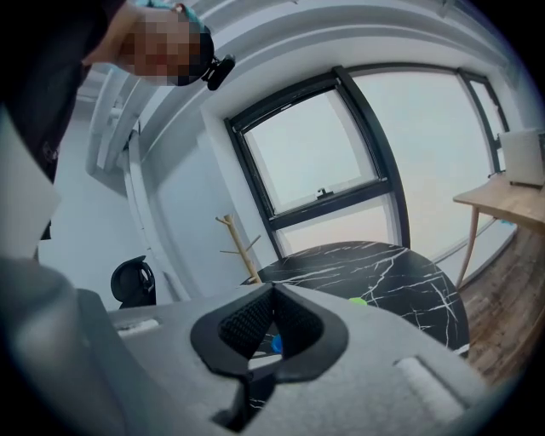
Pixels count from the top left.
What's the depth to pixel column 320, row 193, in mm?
Roughly 866 millimetres
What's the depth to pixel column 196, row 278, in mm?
Roughly 950 millimetres
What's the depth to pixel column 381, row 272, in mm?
Roughly 319 millimetres
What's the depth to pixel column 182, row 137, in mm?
Roughly 680 millimetres
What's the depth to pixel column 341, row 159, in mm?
Roughly 783 millimetres
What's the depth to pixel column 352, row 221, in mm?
Roughly 836 millimetres
